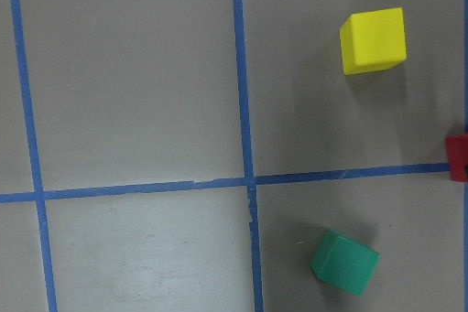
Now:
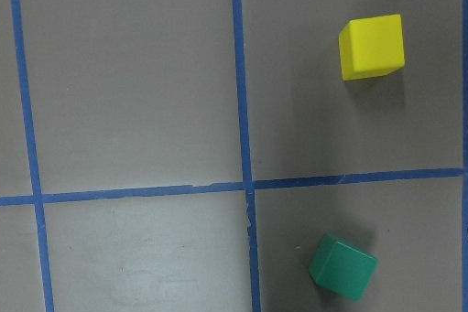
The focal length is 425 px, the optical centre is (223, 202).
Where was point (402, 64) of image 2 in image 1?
[404, 58]
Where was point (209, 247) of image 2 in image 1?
[211, 243]
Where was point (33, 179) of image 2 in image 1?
[34, 176]
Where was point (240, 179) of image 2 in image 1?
[241, 175]
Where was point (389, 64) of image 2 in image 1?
[391, 58]
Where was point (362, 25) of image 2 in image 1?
[363, 18]
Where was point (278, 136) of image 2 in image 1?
[280, 131]
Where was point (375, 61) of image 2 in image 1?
[377, 55]
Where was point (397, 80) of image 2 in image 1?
[398, 73]
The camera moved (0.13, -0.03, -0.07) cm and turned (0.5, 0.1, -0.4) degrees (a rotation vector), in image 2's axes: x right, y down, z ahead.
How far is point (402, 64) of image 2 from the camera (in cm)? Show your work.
Match in image 1: (404, 58)
Lens distortion: small
With the camera's turn undone = (404, 58) rotated by (-0.5, -0.1, 0.4) degrees = (404, 63)
Parallax in x = 404 - 402 = 2 px, too small to triangulate
Estimated depth ~ 41.1 cm
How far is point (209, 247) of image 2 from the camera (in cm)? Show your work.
Match in image 1: (211, 243)
Lens distortion: small
With the camera's turn undone = (211, 243) rotated by (-0.5, -0.1, 0.4) degrees = (210, 247)
Parallax in x = 210 - 209 = 1 px, too small to triangulate
Estimated depth ~ 48.3 cm
